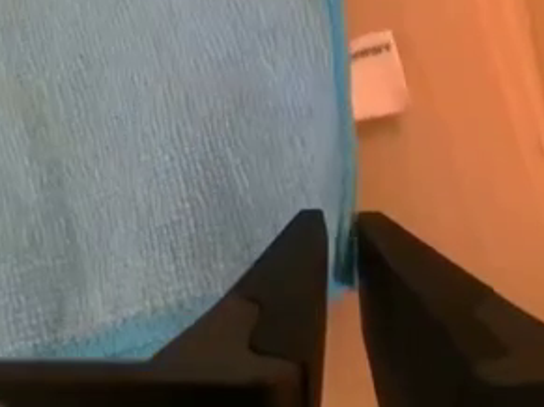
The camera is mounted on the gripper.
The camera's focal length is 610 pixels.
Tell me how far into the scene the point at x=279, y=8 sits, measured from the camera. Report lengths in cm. 13.9 centimeters
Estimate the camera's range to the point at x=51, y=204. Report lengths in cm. 14.3 centimeters
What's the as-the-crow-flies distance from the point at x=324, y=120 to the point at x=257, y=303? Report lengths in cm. 6.9 centimeters
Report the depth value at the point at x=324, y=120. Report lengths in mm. 134 millimeters
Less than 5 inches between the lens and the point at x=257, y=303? yes
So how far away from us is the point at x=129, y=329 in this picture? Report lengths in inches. 5.4 inches
